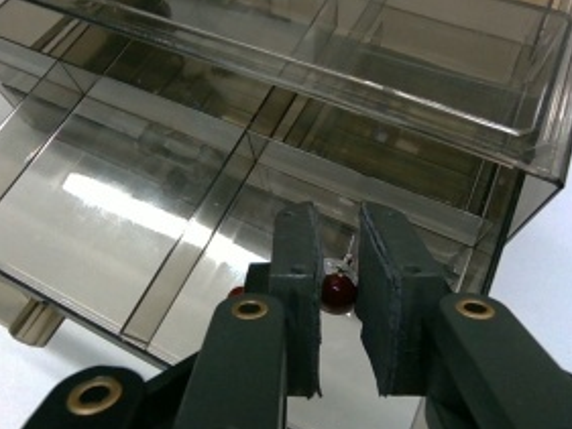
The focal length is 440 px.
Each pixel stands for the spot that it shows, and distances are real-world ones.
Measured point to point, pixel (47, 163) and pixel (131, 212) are 2 in apart.
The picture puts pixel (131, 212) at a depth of 9 in.
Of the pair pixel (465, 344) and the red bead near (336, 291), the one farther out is the red bead near (336, 291).
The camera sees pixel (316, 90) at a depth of 4 in.
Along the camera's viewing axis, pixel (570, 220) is 8 in out.
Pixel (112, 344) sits 8 in from the camera.
